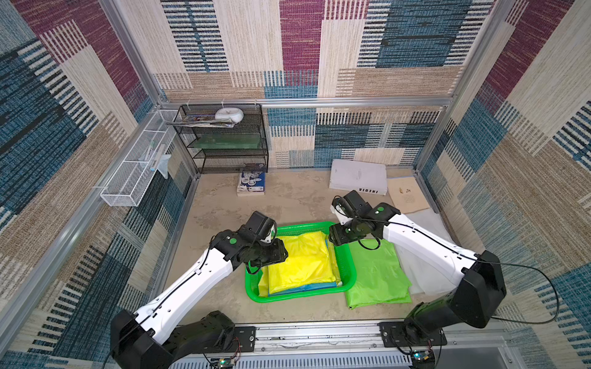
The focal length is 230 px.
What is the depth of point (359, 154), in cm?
121.4
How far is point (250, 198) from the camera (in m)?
1.121
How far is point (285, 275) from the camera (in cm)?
80.6
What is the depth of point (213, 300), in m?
0.825
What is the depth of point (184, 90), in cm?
91.9
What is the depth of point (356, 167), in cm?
119.3
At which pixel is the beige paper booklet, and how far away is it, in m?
(405, 194), 1.113 m
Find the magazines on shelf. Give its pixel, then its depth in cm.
(206, 120), 94.5 cm
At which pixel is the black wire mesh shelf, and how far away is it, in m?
(229, 136), 1.085 m
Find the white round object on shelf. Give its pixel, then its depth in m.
(236, 115), 0.902 m
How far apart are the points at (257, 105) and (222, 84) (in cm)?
15.1
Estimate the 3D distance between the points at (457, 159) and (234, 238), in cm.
94.9
